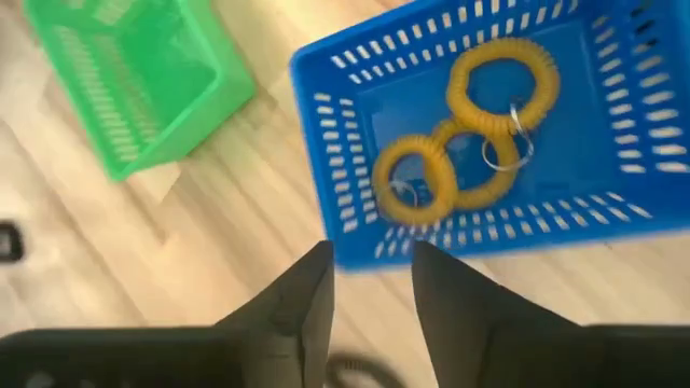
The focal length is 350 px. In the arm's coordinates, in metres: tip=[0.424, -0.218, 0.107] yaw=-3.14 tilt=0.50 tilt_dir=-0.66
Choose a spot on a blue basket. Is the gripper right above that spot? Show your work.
Blue basket: at (599, 189)
Where the gripper would land: (427, 220)
Offset right in the picture ~ 0.083 m
Offset up in the picture ~ 0.020 m
Picture right, in the arm's axes = (cos(yaw), sin(yaw)) = (cos(-3.14), sin(-3.14)) = (-1.000, -0.002)
Picture up, in the arm's axes = (-sin(yaw), cos(yaw)) = (0.002, -1.000)
Move = offset right * picture right + offset up * picture up = 0.083 * (-1.000, -0.002) + 0.020 * (0.002, -1.000) = (-0.083, -0.020) m
Target = tip + move = (0.424, -0.218) + (-0.083, -0.020) = (0.341, -0.238) m
Length of the move = sqrt((-0.083)**2 + (-0.020)**2) = 0.085 m
Lined up (within 0.02 m)? 0.085 >= 0.02, so no
